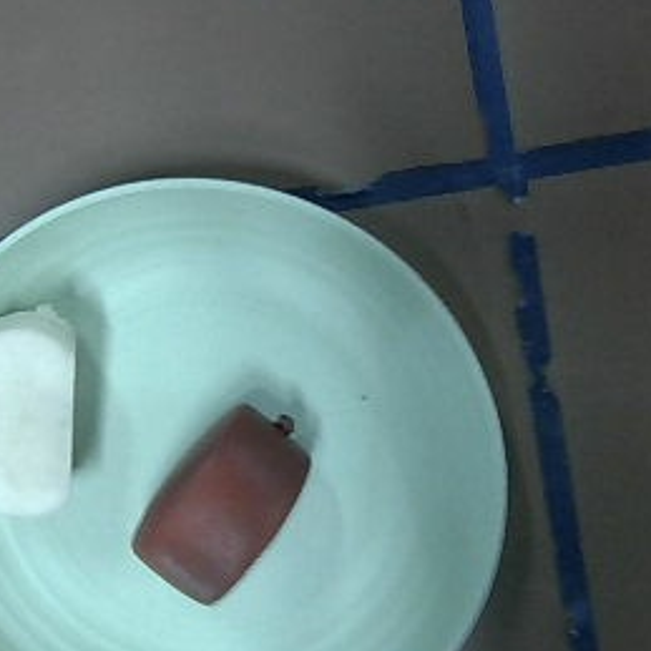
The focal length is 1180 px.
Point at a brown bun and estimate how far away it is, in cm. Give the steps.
Location: (222, 506)
Endpoints: (163, 579), (291, 426)
Size in pixels = √((291 − 163)² + (579 − 426)²) = 199 px
True size ≈ 6.1 cm
Depth = focal length × true size / size in pixels = 1180 × 6.1 / 199 = 36.2 cm
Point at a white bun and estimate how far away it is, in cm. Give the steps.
Location: (13, 413)
Endpoints: (1, 513), (7, 315)
Size in pixels = √((7 − 1)² + (513 − 315)²) = 198 px
True size ≈ 6.3 cm
Depth = focal length × true size / size in pixels = 1180 × 6.3 / 198 = 37.5 cm
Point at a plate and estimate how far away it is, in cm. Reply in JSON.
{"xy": [365, 355], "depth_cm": 36.8}
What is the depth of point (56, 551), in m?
0.39
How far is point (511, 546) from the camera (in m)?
0.39
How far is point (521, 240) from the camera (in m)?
0.37
